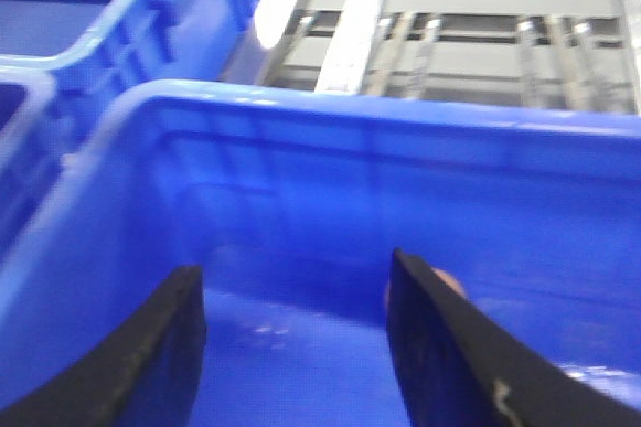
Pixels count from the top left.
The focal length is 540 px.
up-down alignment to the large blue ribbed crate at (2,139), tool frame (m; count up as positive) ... -0.025
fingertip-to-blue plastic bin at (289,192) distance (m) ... 0.219
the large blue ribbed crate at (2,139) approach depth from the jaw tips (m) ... 0.180
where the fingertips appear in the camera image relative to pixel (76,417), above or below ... above
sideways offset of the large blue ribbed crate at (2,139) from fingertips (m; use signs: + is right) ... -0.153
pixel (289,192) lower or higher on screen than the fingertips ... higher
